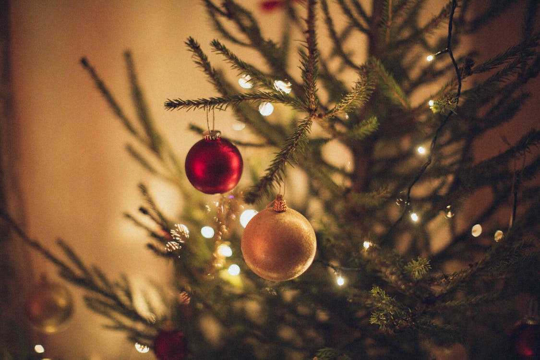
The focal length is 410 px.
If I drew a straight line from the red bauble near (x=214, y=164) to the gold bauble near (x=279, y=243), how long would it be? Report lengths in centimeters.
9.9 cm
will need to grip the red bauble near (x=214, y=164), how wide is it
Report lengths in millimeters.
52 mm
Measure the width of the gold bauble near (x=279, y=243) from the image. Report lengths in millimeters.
59 mm
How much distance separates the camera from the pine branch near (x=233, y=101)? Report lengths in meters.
0.336 m
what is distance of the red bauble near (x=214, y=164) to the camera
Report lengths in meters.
0.370 m
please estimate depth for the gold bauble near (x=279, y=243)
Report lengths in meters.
0.321 m
